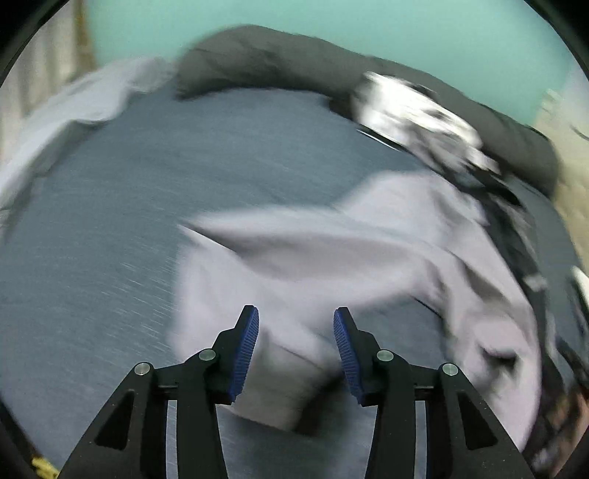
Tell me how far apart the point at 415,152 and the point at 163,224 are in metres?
0.580

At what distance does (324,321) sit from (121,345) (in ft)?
0.799

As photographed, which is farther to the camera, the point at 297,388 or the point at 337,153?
the point at 337,153

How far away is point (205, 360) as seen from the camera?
0.242ft

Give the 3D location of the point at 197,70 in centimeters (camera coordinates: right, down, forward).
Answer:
(-30.0, -55.2, 47.8)

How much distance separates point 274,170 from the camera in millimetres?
379

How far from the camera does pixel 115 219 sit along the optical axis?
283 millimetres

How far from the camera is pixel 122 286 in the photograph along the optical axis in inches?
9.10

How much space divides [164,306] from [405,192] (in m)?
0.405

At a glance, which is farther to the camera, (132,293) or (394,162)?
(394,162)

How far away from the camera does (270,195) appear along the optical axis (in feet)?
1.125

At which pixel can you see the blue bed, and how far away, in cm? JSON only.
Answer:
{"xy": [110, 221], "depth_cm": 28.0}

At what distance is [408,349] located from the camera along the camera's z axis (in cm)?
24.0

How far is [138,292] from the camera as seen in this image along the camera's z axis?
0.232m

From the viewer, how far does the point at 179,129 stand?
441mm

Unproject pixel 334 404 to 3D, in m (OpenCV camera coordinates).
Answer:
(0.042, 0.163, 0.199)

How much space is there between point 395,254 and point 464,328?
13.8cm

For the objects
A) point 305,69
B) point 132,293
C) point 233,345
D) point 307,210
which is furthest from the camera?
point 305,69
